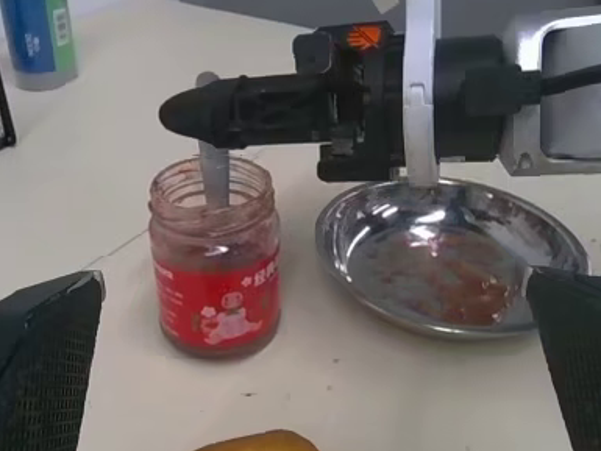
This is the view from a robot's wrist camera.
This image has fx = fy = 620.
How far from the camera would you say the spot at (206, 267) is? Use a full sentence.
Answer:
Measured from the camera, the spot at (206, 267) is 25.3 cm away.
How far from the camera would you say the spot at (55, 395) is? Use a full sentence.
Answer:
Measured from the camera, the spot at (55, 395) is 7.7 cm away.
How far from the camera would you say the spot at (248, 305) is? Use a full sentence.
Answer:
Measured from the camera, the spot at (248, 305) is 26.9 cm away.
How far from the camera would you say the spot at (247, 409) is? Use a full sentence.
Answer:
Measured from the camera, the spot at (247, 409) is 26.3 cm away.
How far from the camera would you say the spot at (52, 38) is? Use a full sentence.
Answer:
Measured from the camera, the spot at (52, 38) is 57.8 cm away.
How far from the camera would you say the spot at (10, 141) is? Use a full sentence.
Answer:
Measured from the camera, the spot at (10, 141) is 45.2 cm away.
